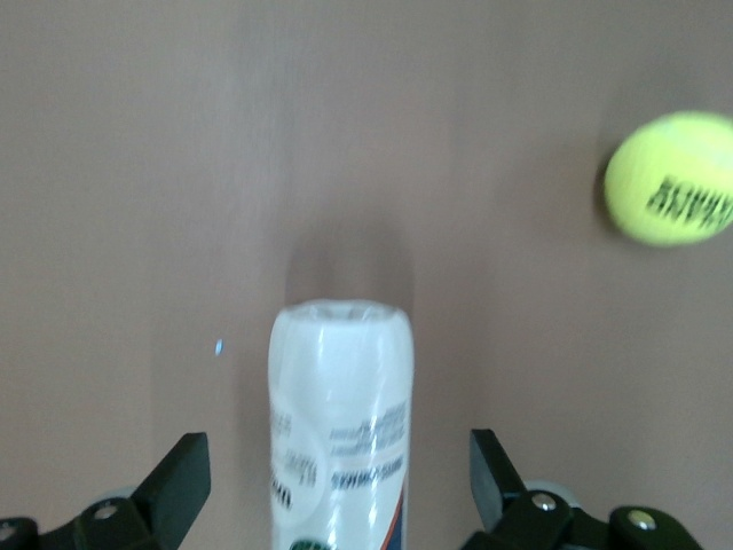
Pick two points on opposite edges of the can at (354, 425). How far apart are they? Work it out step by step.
Actual span ≈ 6.9 cm
Opposite edges: (270, 425), (409, 425)
Span in pixels = 409 − 270 = 139 px
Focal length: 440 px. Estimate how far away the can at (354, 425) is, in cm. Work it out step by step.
Depth = focal length × actual span ÷ span in pixels = 440 × 6.9 ÷ 139 = 21.8 cm
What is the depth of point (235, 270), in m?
0.257
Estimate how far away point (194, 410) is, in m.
0.264
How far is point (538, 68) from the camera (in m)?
0.262
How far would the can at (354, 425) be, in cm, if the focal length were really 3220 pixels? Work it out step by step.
Depth = focal length × actual span ÷ span in pixels = 3220 × 6.9 ÷ 139 = 159.8 cm
